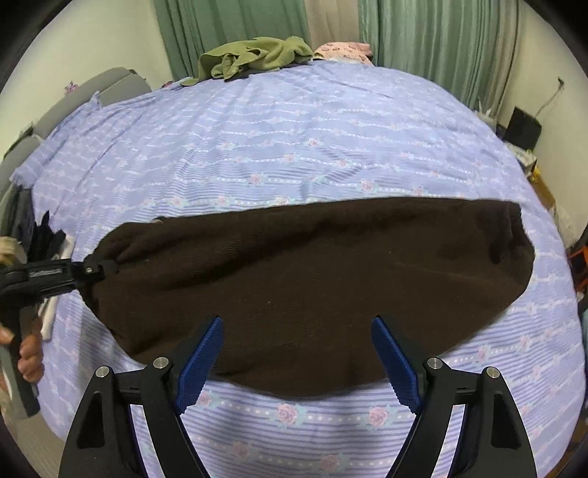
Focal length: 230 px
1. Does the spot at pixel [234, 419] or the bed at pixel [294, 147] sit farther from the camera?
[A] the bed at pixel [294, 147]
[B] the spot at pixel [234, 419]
A
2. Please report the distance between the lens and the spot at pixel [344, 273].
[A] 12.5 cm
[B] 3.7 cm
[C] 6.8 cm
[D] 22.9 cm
D
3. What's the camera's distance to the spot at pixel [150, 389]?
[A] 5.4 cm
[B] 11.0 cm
A
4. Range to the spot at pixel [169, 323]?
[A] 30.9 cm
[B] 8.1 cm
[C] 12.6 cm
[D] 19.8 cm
D
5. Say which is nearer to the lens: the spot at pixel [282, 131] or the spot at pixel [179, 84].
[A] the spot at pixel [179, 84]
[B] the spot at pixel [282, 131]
B
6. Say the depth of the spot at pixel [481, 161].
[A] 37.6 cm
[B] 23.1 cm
A
